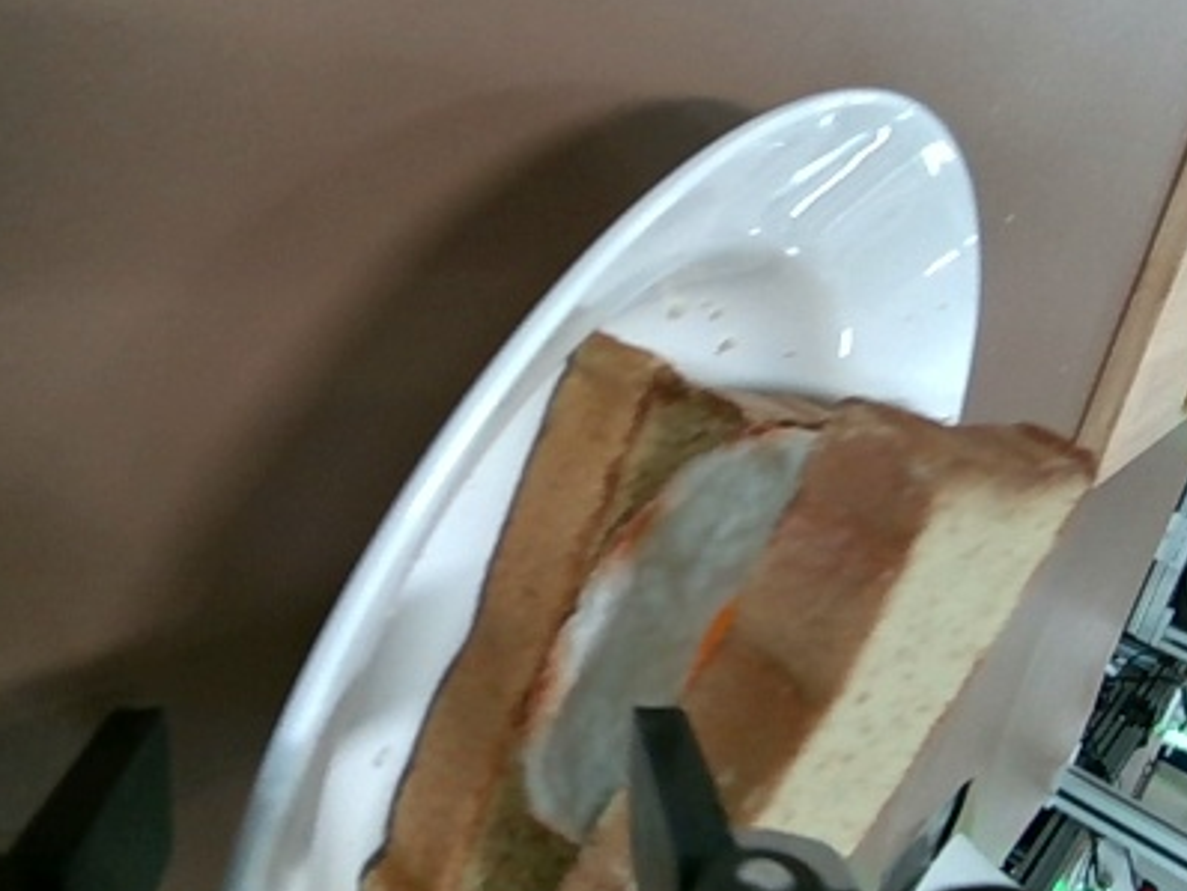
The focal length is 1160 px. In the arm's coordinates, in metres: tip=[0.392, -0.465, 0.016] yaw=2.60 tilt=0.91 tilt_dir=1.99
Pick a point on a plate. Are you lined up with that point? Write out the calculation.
Plate: at (803, 257)
Spot straight below the gripper: (294, 673)
Error right in the picture: about 0.111 m
Error up in the picture: about 0.035 m
Picture right, in the arm's axes = (cos(yaw), sin(yaw)) = (cos(2.60), sin(2.60)) = (-0.857, 0.516)
Picture up, in the arm's axes = (-sin(yaw), cos(yaw)) = (-0.516, -0.857)
Move = error right * picture right + error up * picture up = 0.111 * (-0.857, 0.516) + 0.035 * (-0.516, -0.857) = (-0.113, 0.027) m
New position = tip + move = (0.392, -0.465) + (-0.113, 0.027) = (0.279, -0.438) m
Length of the move = sqrt((-0.113)^2 + 0.027^2) = 0.116 m
Lined up (within 0.02 m)? 0.116 >= 0.02, so no
